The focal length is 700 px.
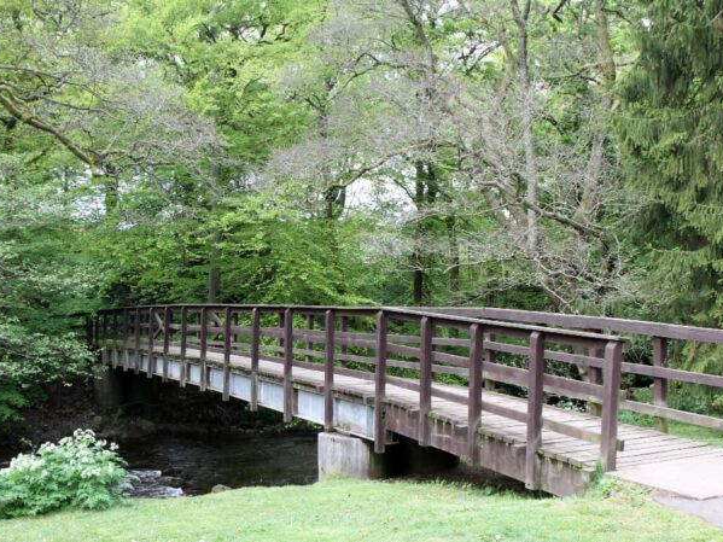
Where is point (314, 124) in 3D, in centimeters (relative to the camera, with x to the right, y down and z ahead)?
(-120, -375, 1797)

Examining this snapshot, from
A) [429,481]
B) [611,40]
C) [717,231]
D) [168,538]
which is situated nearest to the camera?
[168,538]

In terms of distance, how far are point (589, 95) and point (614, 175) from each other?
3.21 m

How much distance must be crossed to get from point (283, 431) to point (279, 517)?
12.4 meters

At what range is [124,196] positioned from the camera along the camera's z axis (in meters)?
17.7

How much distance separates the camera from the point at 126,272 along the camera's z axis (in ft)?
66.4

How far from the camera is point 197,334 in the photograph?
2041 centimetres

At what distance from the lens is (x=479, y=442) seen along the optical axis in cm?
670

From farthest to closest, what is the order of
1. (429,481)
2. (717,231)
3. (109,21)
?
(109,21)
(717,231)
(429,481)

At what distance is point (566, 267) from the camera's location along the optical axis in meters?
13.3

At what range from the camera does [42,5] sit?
1068 centimetres

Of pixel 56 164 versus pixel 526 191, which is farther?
pixel 56 164

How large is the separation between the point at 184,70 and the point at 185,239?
170 inches

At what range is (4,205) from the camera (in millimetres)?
13986

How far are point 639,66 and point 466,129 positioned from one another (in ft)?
10.8

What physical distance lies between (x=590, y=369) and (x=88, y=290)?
1289 centimetres

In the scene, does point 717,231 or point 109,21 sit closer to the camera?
point 717,231

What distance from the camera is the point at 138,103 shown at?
12017mm

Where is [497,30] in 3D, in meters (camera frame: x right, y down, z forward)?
(3.13, -5.50, 15.85)

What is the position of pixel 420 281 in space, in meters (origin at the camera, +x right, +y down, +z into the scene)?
(1.74, 0.32, 20.43)

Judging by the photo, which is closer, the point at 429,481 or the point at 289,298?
the point at 429,481

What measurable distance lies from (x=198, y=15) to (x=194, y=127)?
19.0ft

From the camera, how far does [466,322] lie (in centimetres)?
692
